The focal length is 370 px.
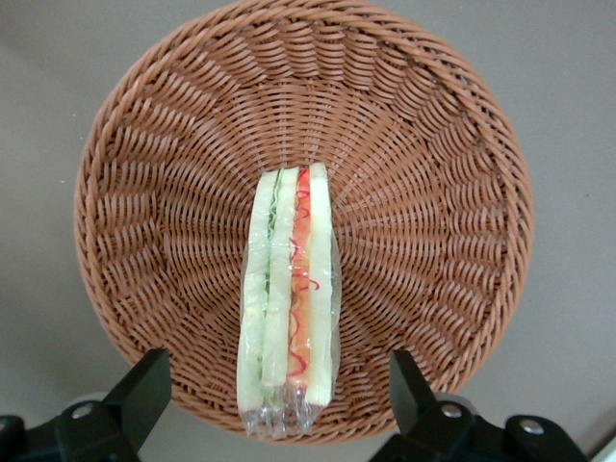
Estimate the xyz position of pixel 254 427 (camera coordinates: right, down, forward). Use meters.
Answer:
(-0.027, 0.091, 0.177)

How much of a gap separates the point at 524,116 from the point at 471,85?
83 millimetres

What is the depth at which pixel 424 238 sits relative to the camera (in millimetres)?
270

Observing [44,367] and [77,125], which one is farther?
[44,367]

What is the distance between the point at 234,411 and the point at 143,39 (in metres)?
0.28

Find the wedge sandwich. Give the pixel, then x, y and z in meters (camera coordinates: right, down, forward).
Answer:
(290, 290), at (-0.011, 0.029, 0.202)

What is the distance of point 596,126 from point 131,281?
352 millimetres

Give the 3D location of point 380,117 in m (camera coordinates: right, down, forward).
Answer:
(0.049, -0.082, 0.258)

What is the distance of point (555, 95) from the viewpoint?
0.26m

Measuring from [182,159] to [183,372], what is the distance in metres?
0.16

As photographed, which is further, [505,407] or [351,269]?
[505,407]

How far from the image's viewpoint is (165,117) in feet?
0.81

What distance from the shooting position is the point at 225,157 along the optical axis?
0.887 ft

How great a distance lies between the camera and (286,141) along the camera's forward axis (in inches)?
10.42

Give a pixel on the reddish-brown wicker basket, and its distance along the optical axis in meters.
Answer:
(433,192), 0.265 meters

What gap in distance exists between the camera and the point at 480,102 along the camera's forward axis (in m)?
0.21

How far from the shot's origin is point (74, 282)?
310mm

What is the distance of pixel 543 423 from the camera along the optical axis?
3.73 inches

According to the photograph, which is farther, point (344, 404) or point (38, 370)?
point (38, 370)
